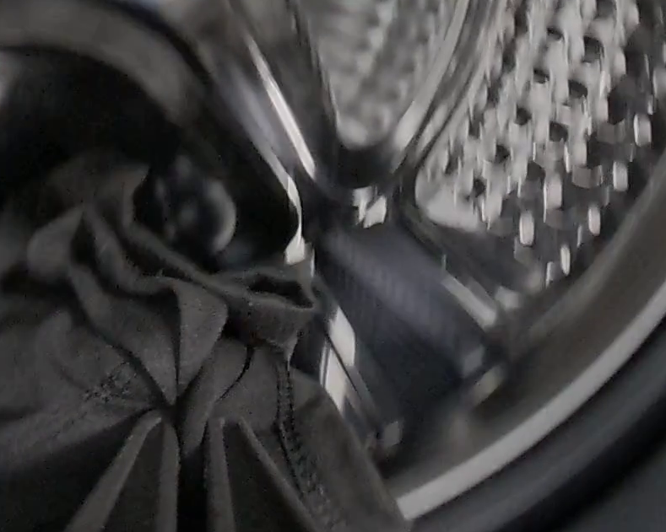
What's the distance to pixel (282, 77) from the camera position (inches)? No need to be exact.
=> 10
Which of pixel (484, 187) and pixel (214, 110) is at the greater distance from the camera?
=> pixel (484, 187)
Camera distance of pixel (526, 29) (inches)? No need to be exact.
=> 11
what depth is pixel (353, 290) at
Report lengths in inches. No need to be exact.
=> 12
